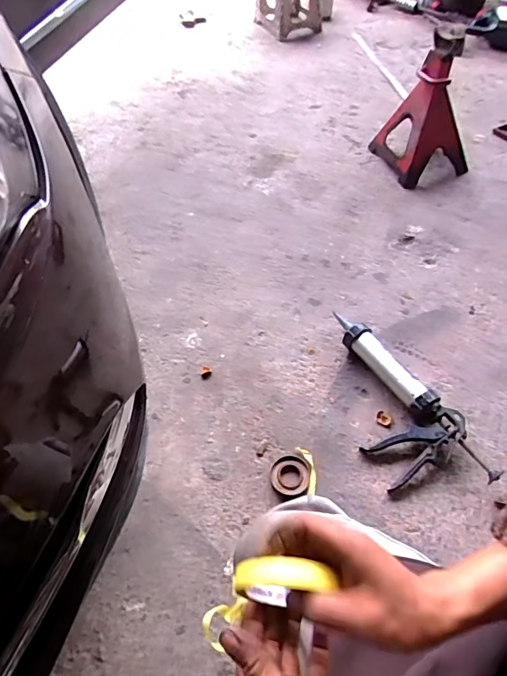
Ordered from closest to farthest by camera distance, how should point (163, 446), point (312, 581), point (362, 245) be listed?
1. point (312, 581)
2. point (163, 446)
3. point (362, 245)

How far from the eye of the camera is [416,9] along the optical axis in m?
1.974

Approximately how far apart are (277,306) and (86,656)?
2.589 feet

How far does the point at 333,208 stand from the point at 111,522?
3.410ft

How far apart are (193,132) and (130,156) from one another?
0.253m

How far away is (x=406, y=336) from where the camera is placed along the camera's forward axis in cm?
104.6

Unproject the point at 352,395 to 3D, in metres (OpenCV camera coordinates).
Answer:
(0.216, 0.125, 0.975)

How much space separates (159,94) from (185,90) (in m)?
0.108

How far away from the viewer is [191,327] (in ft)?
3.667

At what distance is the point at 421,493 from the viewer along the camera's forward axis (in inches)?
33.01

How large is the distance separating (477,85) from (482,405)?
53.82 inches

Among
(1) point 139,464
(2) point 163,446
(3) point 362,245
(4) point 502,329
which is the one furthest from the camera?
(3) point 362,245

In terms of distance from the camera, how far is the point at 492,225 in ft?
4.056

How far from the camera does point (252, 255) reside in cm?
125.0

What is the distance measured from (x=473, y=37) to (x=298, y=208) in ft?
3.792

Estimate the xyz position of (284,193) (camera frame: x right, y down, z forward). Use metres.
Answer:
(0.098, -0.461, 1.405)

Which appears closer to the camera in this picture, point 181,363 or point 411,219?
point 181,363

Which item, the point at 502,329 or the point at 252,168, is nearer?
the point at 502,329

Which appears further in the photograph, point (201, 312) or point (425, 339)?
point (201, 312)

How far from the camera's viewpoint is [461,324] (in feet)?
3.454

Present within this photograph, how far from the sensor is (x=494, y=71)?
1.660m

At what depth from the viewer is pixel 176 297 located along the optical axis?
1.177 m

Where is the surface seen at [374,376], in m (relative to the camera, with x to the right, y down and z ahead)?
(0.273, 0.086, 1.000)
